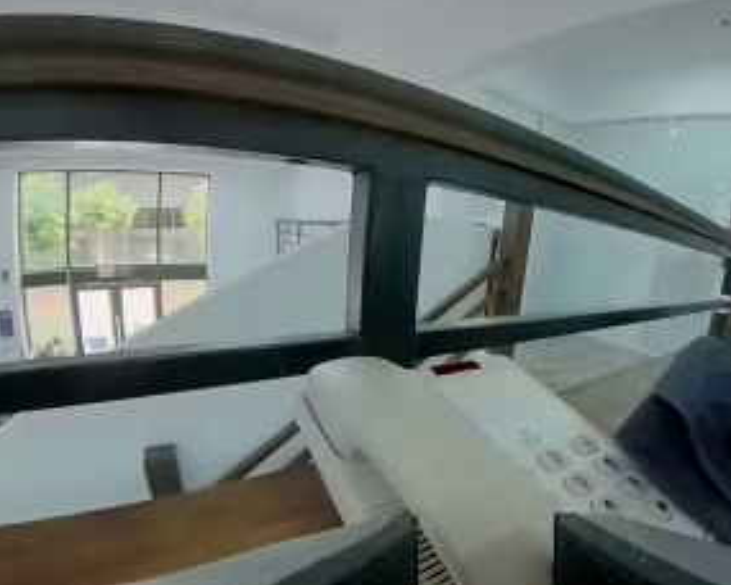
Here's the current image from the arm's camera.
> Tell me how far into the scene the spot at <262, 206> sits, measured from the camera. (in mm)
Approx. 9287 millimetres.
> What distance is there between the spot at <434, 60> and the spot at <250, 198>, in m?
Approx. 6.465 metres.
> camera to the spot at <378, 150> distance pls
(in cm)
Approx. 32.3 centimetres.
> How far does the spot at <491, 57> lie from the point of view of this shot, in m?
Approx. 2.872 metres.
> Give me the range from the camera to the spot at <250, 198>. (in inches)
Approx. 360.0 inches.
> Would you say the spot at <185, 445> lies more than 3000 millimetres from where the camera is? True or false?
False.
